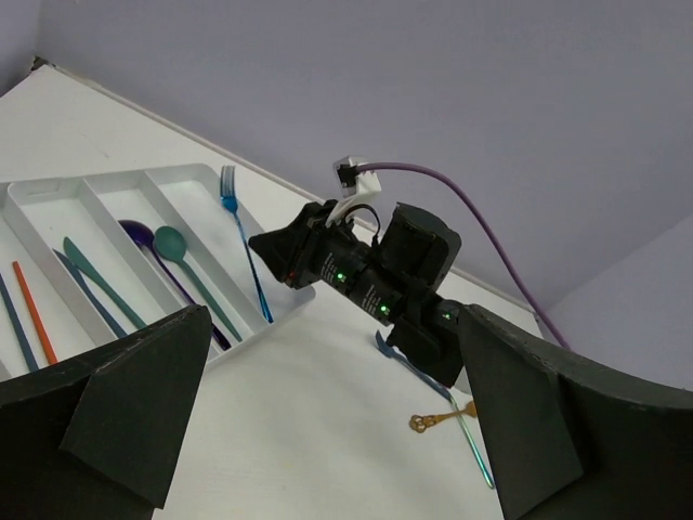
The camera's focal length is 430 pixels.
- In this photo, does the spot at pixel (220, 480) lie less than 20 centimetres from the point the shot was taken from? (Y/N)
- N
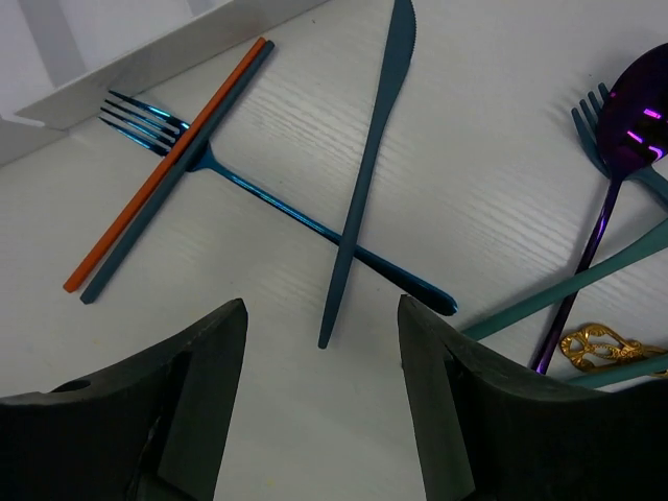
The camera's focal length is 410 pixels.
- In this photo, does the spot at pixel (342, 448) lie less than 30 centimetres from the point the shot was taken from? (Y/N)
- Y
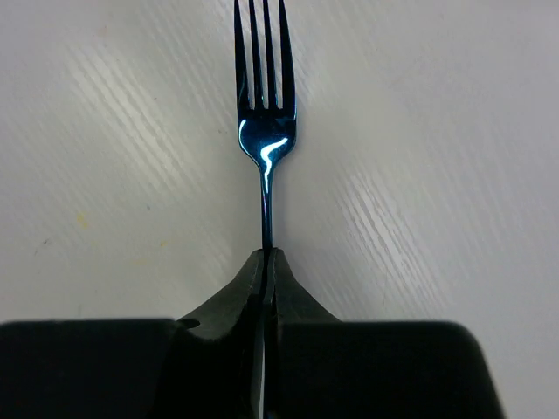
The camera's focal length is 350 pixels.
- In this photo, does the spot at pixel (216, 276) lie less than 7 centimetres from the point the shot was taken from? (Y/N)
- N
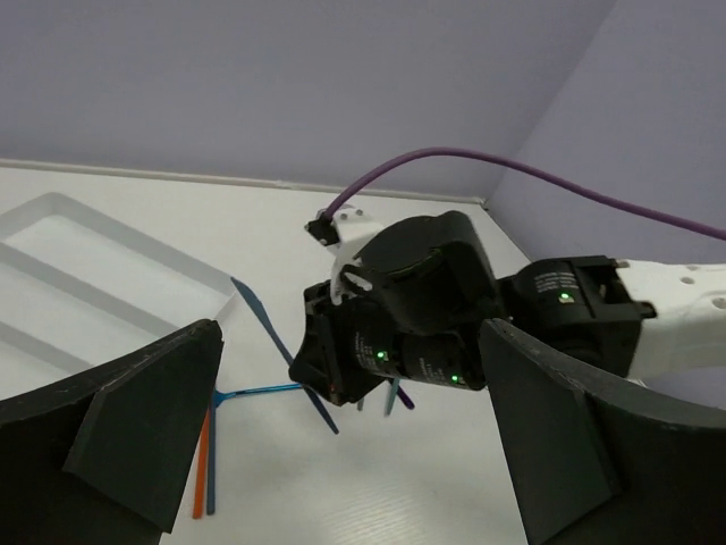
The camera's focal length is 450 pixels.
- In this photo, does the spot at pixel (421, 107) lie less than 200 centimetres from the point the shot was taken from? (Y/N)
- Y
